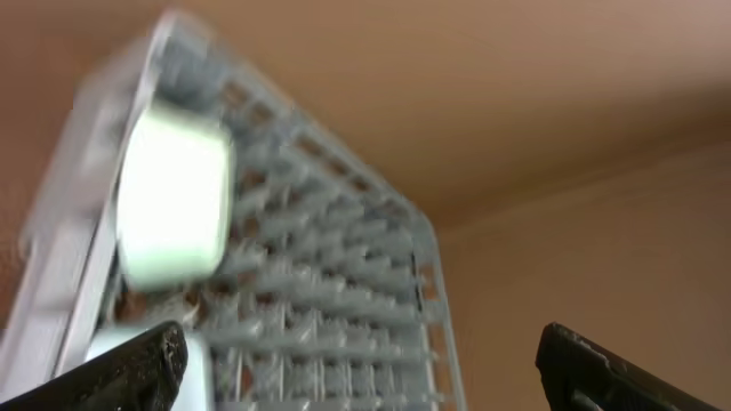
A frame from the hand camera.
Which sideways direction is away from the pale green bowl at (173, 199) for the gripper, left or right? -> Right.
With the grey rack at (332, 308) as the reference, is the pale green bowl at (173, 199) to its left or right in the image? -> Left.
Camera-relative depth: does the pale green bowl at (173, 199) move closer or farther to get to the grey rack at (332, 308)? -> Farther.
If you start at the pale green bowl at (173, 199) and move toward the grey rack at (332, 308) in the picture, do you go down or up? -> Down.
